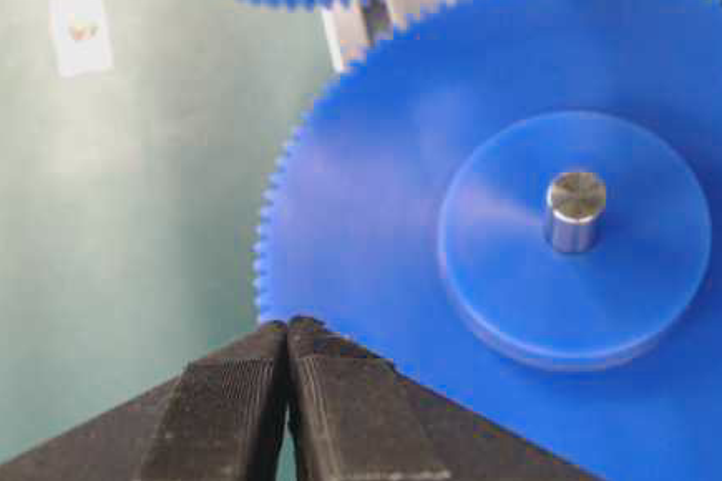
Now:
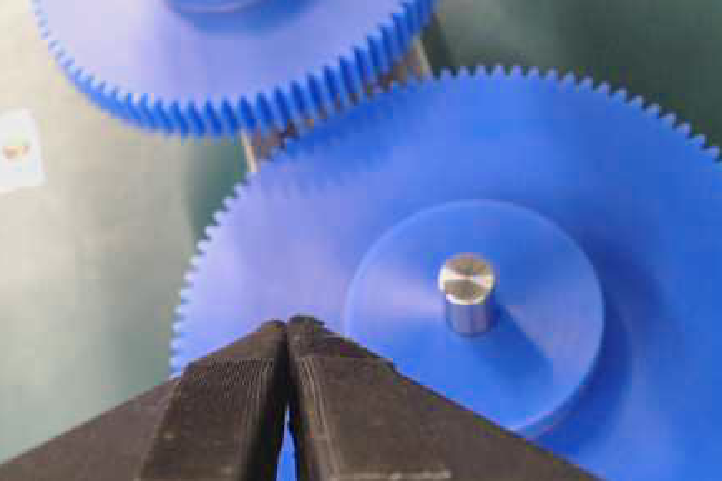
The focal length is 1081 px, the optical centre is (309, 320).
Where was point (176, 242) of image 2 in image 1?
[249, 137]
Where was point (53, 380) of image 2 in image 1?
[121, 274]
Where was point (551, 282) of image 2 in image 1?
[658, 202]
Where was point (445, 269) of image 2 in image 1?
[553, 185]
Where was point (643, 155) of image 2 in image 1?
out of view
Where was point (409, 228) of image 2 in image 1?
[510, 137]
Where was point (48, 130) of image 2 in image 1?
[117, 12]
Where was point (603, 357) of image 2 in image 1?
[705, 282]
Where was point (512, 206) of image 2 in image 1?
[619, 119]
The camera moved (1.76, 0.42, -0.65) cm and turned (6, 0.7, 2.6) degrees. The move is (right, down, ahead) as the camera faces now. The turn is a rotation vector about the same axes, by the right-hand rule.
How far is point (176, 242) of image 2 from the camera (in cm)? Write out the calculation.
Same point in image 1: (249, 137)
Lens distortion: small
With the camera's turn undone = (249, 137) rotated by (-6, -0.7, -2.6) degrees = (231, 255)
Disparity in x = 231 - 176 = 55 px
Pixels from centre = 231 - 309 = -78 px
Depth = (focal length · move right - pixels from centre · move ahead) / disparity = (1081 · 1.76 - (-78) · (-0.65)) / 55 = (1902.56 - 50.7) / 55 = 1851.86 / 55 = 33.7 cm
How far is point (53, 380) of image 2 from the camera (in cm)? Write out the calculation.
Same point in image 1: (121, 274)
Lens distortion: small
With the camera's turn undone = (121, 274) rotated by (-6, -0.7, -2.6) degrees = (108, 396)
Disparity in x = 108 - 53 = 55 px
Pixels from centre = 108 - 309 = -201 px
Depth = (focal length · move right - pixels from centre · move ahead) / disparity = (1081 · 1.76 - (-201) · (-0.65)) / 55 = (1902.56 - 130.65) / 55 = 1771.91 / 55 = 32.2 cm
